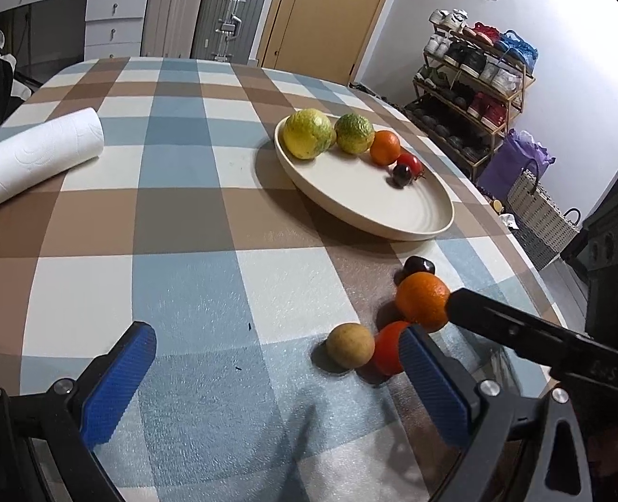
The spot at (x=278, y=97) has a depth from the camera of 40.1 cm.
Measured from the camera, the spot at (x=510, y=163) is 113.0 cm away.
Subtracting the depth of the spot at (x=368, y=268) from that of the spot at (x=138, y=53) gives 92.8 cm.
